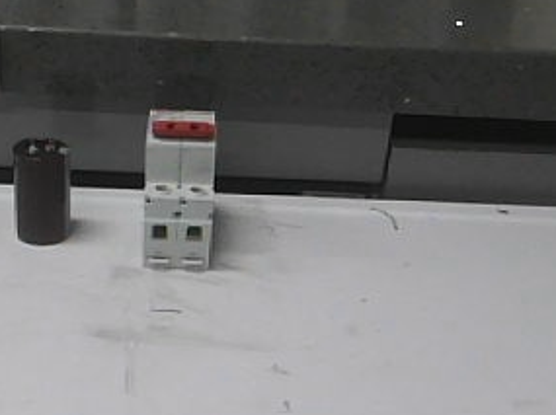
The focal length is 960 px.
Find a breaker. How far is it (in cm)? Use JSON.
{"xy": [180, 170], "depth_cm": 48.8}
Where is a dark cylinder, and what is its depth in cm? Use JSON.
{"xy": [41, 160], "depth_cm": 49.7}
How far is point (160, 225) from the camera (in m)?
0.49
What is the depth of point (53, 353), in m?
0.43
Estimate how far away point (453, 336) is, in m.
0.46
